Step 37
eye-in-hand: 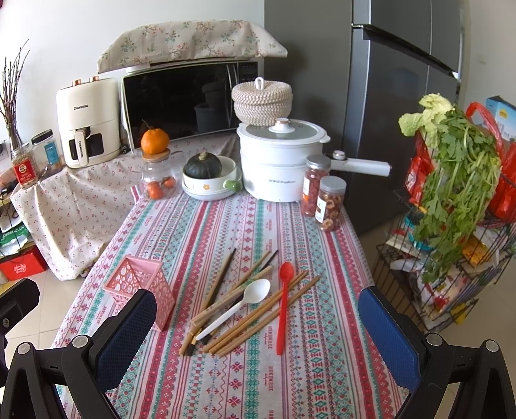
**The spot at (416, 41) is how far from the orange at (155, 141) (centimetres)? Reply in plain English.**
The 3D distance between the orange at (155, 141) and the spot at (416, 41) comes to 97.8 centimetres.

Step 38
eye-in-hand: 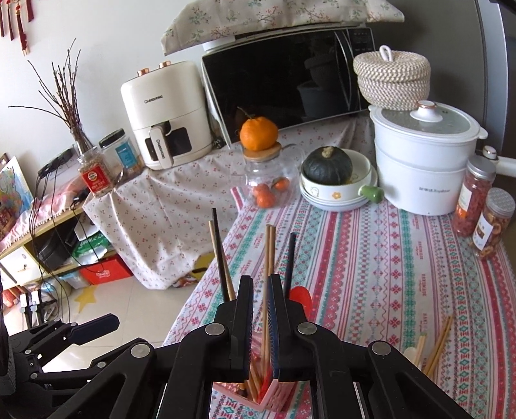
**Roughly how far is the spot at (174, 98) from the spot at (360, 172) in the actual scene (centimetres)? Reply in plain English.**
The actual distance between the spot at (174, 98) and the spot at (360, 172) is close to 50.4 centimetres.

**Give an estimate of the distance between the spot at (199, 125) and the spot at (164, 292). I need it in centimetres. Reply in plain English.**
Straight-line distance, the spot at (199, 125) to the spot at (164, 292): 62.4 centimetres.

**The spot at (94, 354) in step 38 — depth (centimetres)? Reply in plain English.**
The image puts the spot at (94, 354) in step 38 at a depth of 66.7 centimetres.

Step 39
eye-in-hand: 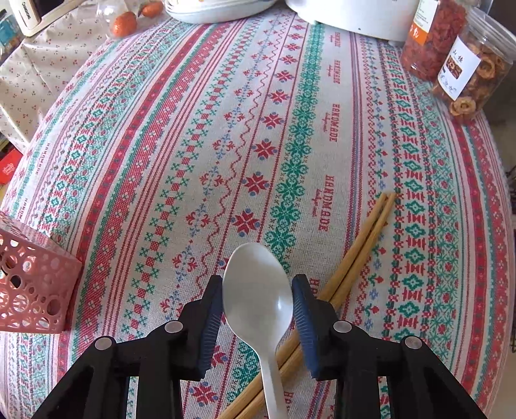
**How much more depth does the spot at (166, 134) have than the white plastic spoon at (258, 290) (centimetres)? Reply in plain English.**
Relative to the white plastic spoon at (258, 290), the spot at (166, 134) is further back by 5.9 centimetres.

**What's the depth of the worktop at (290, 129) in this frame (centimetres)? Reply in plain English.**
The range from the camera to the worktop at (290, 129) is 17.4 centimetres.

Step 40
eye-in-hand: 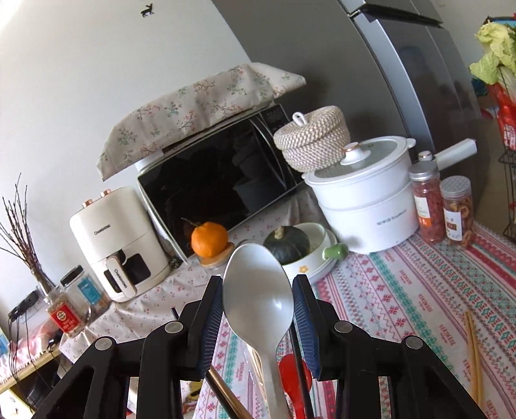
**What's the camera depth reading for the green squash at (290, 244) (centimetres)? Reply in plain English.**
Seen from the camera, the green squash at (290, 244) lies at a depth of 46.6 centimetres.

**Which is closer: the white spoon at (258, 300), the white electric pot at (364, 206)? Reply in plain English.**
Between the white spoon at (258, 300) and the white electric pot at (364, 206), the one more in the foreground is the white spoon.

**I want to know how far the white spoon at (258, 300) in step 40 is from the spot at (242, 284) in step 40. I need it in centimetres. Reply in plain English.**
The direct distance between the white spoon at (258, 300) in step 40 and the spot at (242, 284) in step 40 works out to 1.3 centimetres.

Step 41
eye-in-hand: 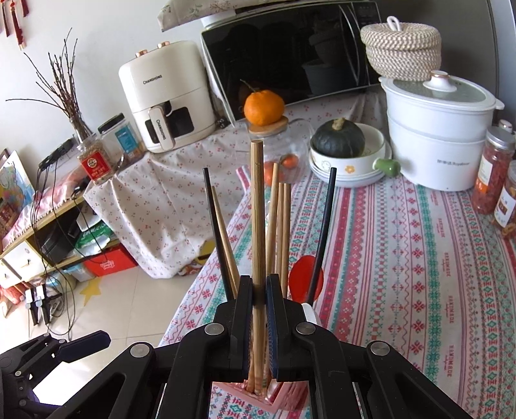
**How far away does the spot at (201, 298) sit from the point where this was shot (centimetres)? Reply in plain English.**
From where the picture was taken, the spot at (201, 298) is about 35.9 centimetres away.

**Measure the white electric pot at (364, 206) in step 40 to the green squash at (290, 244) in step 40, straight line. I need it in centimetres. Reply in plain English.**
The real-world distance between the white electric pot at (364, 206) in step 40 and the green squash at (290, 244) in step 40 is approximately 16.2 centimetres.

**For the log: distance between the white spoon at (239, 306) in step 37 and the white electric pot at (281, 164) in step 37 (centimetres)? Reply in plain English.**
The Euclidean distance from the white spoon at (239, 306) in step 37 to the white electric pot at (281, 164) in step 37 measures 34.3 centimetres.

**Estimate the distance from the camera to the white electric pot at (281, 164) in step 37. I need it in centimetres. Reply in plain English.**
From the lens, the white electric pot at (281, 164) in step 37 is about 56.1 centimetres away.

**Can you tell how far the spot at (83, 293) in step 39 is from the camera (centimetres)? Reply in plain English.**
Judging by eye, the spot at (83, 293) in step 39 is 14.1 centimetres from the camera.

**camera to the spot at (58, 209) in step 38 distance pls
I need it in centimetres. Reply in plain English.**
The distance between the lens and the spot at (58, 209) in step 38 is 67.4 centimetres.

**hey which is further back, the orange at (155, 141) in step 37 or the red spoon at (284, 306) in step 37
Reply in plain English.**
Between the orange at (155, 141) in step 37 and the red spoon at (284, 306) in step 37, the greater distance from the camera belongs to the orange.

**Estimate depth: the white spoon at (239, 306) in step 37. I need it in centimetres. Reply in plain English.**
Measured from the camera, the white spoon at (239, 306) in step 37 is 37.5 centimetres away.

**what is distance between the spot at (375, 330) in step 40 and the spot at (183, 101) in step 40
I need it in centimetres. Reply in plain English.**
The real-world distance between the spot at (375, 330) in step 40 and the spot at (183, 101) in step 40 is approximately 62.7 centimetres.

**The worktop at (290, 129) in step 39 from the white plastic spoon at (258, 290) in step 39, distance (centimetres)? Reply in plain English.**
Going straight from the worktop at (290, 129) in step 39 to the white plastic spoon at (258, 290) in step 39 covers 12.1 centimetres.

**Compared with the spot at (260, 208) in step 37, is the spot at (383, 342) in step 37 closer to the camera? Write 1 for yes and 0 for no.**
1

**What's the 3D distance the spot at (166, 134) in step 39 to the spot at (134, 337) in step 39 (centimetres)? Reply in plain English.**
Between the spot at (166, 134) in step 39 and the spot at (134, 337) in step 39, the distance is 16.0 centimetres.

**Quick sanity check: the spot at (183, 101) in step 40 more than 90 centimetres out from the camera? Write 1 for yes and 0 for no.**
0

